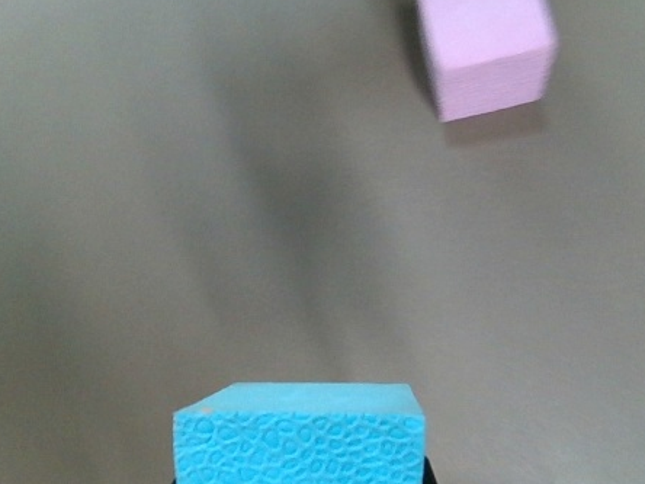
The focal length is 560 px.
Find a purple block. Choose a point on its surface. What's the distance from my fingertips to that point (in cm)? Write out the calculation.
Where the fingertips would meet: at (307, 481), depth ≈ 16.4 cm
Purple block: at (484, 13), depth ≈ 29.6 cm
Ahead = object depth − fingertip depth = 29.6 − 16.4 = 13.2 cm
Right of the fingertips ≈ 8.5 cm
Down from the fingertips ≈ -19.9 cm
Straight-line distance = √(ahead² + right² + down²) = √(13.2² + 8.5² + (-19.9)²) = 25.3 cm
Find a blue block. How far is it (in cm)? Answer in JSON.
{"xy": [301, 474], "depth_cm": 12.8}
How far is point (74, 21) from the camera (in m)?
0.418
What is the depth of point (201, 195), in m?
0.374
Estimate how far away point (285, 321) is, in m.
0.349
